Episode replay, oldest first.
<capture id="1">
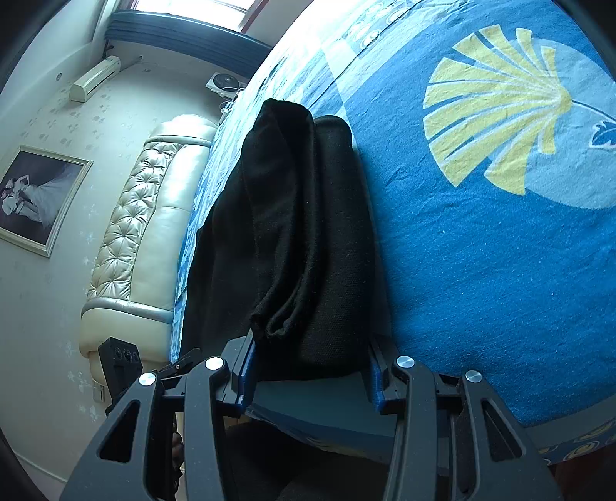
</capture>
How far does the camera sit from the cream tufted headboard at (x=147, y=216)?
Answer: About 1096 mm
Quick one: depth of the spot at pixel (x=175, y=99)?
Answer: About 1779 mm
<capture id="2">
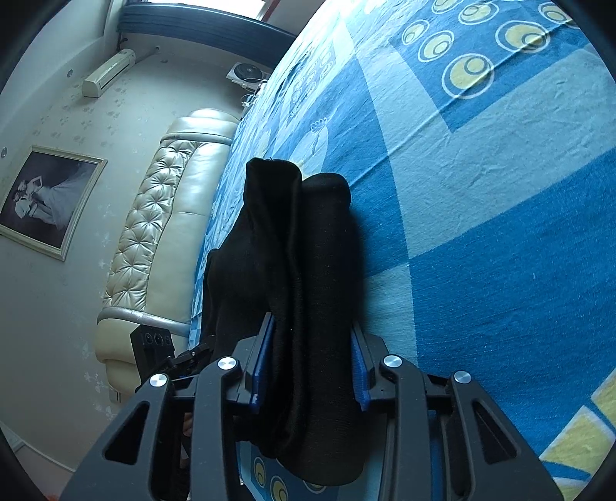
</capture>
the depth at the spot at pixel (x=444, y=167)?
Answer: About 83 mm
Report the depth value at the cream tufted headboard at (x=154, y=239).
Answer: About 1055 mm
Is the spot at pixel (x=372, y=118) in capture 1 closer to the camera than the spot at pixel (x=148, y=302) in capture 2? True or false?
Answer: True
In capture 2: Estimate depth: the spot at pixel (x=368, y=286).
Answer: About 110 mm
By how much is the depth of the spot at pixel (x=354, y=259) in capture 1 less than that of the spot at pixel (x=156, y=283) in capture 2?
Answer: 869 mm
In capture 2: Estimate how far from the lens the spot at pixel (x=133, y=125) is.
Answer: About 1343 mm
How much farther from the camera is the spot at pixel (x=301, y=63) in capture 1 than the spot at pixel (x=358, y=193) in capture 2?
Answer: 225 mm
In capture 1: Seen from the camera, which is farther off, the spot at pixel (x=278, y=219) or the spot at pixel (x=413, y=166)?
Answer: The spot at pixel (x=278, y=219)
